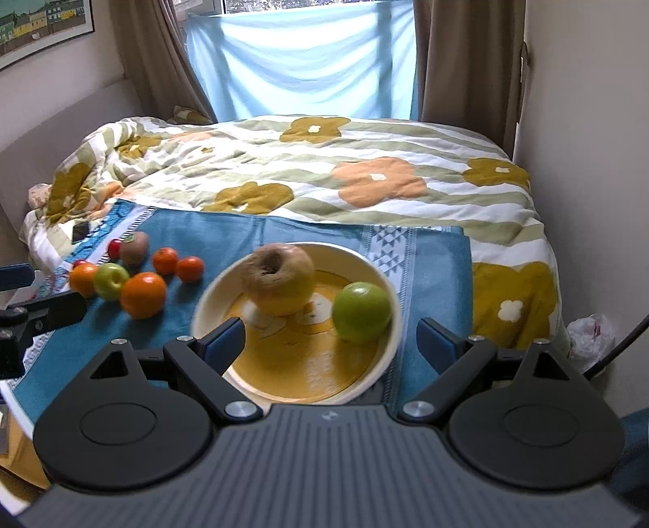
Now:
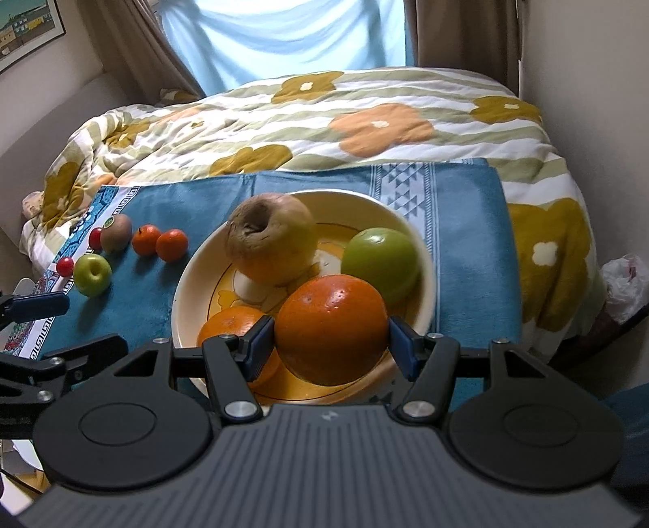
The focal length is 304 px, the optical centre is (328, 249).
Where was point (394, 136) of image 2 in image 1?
[389, 190]
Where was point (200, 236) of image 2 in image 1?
[214, 266]
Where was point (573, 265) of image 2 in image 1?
[536, 322]
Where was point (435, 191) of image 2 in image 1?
[414, 253]
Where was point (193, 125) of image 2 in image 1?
[203, 149]
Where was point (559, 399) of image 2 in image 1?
on the gripper
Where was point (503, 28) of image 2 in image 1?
[506, 90]
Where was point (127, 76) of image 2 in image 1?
[145, 86]
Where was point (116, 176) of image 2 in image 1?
[123, 185]
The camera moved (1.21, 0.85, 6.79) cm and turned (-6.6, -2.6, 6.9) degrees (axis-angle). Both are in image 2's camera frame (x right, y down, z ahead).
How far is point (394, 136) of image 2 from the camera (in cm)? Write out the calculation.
Match in image 1: (389, 190)
Lens distortion: too large to triangulate
Estimated depth ≈ 73.0 cm
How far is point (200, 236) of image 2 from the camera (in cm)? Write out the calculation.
Match in image 1: (214, 266)
Lens distortion: too large to triangulate
Estimated depth ≈ 32.3 cm
